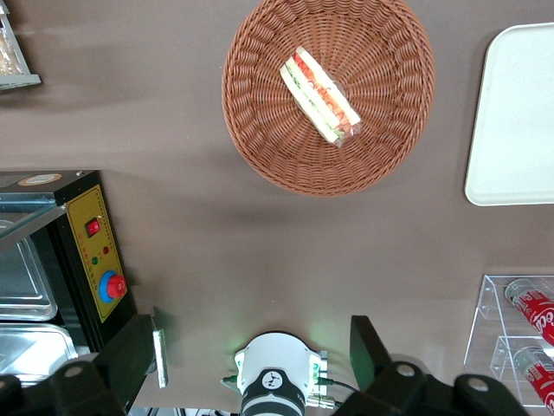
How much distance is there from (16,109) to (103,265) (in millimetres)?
298

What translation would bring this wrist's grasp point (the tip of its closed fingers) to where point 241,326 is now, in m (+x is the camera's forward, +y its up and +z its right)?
(0.552, -0.190, -0.068)

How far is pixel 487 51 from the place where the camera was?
469 millimetres

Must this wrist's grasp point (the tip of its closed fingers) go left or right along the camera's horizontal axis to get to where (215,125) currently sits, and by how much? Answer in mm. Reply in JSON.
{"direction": "left", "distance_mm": 93}

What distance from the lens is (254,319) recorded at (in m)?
0.705

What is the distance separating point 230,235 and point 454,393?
548 millimetres

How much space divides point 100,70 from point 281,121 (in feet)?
0.972

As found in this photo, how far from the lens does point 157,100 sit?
53.8 centimetres

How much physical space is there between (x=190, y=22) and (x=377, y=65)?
281mm

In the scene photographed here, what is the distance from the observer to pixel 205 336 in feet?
2.414

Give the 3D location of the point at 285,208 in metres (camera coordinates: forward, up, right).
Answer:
(0.597, 0.007, 0.010)

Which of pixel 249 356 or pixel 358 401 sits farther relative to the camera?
pixel 249 356

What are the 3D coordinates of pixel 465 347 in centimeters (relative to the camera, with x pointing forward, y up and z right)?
(69.4, -28.0, 38.7)

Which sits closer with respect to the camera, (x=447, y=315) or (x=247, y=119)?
(x=247, y=119)

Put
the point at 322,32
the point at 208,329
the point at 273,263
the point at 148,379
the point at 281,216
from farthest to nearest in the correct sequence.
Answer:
the point at 148,379 > the point at 208,329 > the point at 273,263 > the point at 281,216 > the point at 322,32

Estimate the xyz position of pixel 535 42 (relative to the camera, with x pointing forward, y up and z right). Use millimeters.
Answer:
(466, 237, 356)

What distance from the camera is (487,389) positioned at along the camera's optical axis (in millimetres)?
93

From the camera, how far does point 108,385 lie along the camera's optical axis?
112 mm

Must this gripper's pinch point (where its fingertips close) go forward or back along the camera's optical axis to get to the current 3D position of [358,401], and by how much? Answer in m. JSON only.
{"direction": "back", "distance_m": 0.079}

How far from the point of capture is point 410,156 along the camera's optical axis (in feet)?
1.779

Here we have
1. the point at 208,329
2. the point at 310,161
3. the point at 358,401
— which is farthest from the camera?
the point at 208,329

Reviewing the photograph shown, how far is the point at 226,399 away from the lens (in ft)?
2.673

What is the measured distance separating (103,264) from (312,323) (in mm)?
421

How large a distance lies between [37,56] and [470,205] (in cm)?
74.3

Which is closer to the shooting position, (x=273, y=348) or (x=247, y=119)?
(x=247, y=119)

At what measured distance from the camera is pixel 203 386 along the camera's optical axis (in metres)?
0.802

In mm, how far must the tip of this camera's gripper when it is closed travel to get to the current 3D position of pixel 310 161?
412
